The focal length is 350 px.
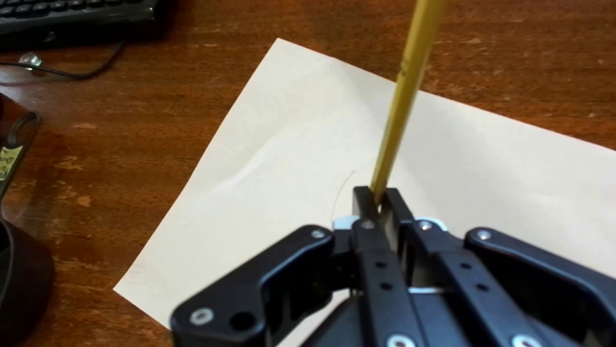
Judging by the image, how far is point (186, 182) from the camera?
25.8 cm

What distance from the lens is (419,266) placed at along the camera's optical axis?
117mm

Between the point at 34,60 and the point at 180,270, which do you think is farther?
the point at 34,60

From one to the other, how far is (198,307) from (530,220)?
196 millimetres

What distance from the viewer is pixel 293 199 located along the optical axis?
23.8cm

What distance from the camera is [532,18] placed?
0.852 ft

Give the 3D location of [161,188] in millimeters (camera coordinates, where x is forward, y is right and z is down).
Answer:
(259, -110, 10)

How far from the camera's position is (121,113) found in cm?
29.4

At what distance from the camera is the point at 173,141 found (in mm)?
274

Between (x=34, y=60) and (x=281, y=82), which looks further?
(x=34, y=60)

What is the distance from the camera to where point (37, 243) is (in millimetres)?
246

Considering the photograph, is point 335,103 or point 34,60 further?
point 34,60

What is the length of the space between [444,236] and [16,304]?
24.7 cm

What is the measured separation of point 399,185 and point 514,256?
121 mm

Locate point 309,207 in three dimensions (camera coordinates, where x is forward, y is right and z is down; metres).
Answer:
(0.234, -0.001, 0.022)

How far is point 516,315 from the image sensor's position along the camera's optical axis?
76 millimetres

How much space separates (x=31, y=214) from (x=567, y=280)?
1.093ft

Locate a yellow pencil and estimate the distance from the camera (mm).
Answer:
(407,88), 107 mm
